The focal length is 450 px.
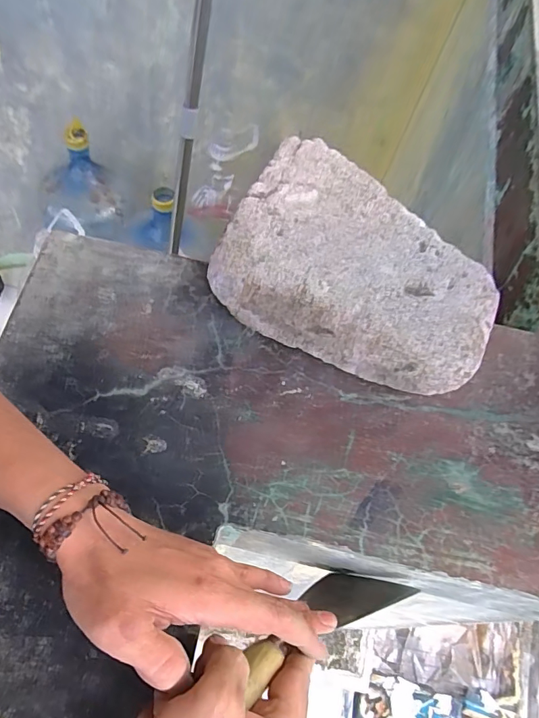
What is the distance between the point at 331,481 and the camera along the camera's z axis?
322mm

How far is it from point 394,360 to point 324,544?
132mm

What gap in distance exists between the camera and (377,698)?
177.4 centimetres

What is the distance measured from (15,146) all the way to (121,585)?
148.1 centimetres

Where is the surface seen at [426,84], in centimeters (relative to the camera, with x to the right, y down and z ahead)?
(33.4, -59.2, 137.3)

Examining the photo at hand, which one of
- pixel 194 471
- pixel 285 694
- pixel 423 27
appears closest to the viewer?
pixel 285 694

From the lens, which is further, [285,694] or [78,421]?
[78,421]

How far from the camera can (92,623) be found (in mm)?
167

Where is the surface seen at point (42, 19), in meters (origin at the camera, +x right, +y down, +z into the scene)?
(-0.545, -0.738, 1.202)

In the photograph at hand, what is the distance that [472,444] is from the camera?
14.25 inches

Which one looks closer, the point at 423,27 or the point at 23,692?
the point at 23,692

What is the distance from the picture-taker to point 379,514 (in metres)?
0.314

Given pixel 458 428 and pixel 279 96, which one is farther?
pixel 279 96

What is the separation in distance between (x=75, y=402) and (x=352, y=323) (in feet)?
0.660

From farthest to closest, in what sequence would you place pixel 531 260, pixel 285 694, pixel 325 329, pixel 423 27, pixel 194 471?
1. pixel 423 27
2. pixel 531 260
3. pixel 325 329
4. pixel 194 471
5. pixel 285 694

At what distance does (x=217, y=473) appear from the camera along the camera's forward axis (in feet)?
1.012

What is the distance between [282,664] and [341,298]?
22.9cm

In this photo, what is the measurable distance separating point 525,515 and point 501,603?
6.7cm

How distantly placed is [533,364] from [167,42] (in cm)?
125.0

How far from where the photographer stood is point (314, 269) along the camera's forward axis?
335mm

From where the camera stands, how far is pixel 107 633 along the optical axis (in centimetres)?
16.3

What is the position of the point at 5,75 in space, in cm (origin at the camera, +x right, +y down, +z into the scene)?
(-66.7, -65.9, 122.9)

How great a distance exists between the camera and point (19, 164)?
4.484 ft
